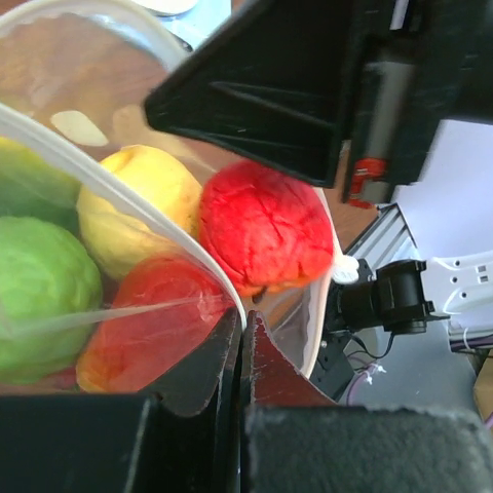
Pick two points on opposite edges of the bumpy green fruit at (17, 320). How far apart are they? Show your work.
Physical size ~ 7.0 cm
Endpoints: (17, 218), (17, 383)
Apparent size = 383 - 218 = 165 px
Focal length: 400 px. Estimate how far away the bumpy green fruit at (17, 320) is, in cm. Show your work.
Depth = focal length * physical size / apparent size = 400 * 7.0 / 165 = 17.0 cm
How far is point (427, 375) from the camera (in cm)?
70.2
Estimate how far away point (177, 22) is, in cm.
48.5
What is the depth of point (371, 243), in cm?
68.5
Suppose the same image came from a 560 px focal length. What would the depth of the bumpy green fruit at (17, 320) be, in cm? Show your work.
Depth = focal length * physical size / apparent size = 560 * 7.0 / 165 = 23.8 cm
